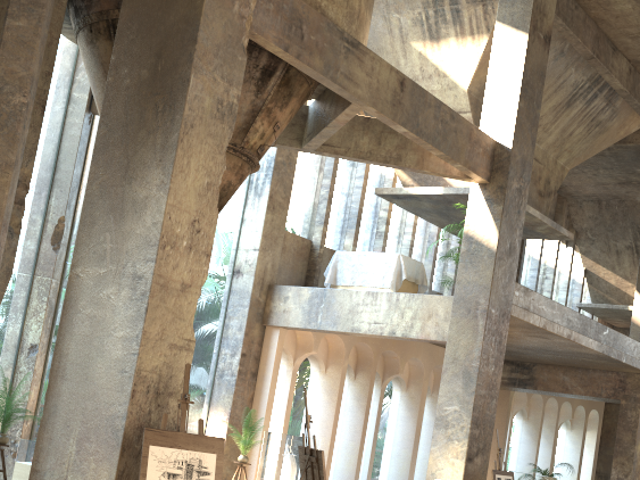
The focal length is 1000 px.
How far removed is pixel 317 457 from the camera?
31.2ft

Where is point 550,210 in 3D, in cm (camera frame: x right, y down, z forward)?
(617, -78, 2645)

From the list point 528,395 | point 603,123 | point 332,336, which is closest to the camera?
point 332,336

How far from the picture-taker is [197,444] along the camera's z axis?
8.29 m

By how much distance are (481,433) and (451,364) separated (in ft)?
3.61

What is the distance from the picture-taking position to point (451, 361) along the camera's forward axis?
1445 centimetres

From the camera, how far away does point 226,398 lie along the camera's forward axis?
1692 cm

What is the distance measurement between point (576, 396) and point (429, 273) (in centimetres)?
420

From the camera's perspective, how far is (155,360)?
8555 mm

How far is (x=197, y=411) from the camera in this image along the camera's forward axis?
56544mm

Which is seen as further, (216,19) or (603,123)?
(603,123)

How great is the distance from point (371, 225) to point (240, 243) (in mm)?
41682

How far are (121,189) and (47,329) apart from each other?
602cm

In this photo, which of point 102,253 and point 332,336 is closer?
point 102,253

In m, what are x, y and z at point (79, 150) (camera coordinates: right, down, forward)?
(-3.41, -1.24, 14.74)

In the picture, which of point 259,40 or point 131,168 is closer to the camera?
point 131,168

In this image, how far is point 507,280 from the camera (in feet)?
48.4

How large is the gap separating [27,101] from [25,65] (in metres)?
0.32

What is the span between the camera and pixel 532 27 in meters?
15.1

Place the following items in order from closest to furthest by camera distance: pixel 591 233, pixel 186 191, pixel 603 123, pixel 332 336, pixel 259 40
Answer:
pixel 186 191 < pixel 259 40 < pixel 332 336 < pixel 603 123 < pixel 591 233

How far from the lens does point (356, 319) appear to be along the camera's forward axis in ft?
53.1

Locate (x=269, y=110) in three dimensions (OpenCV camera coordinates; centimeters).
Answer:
(-59, -155, 1244)

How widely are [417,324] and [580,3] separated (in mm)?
6123
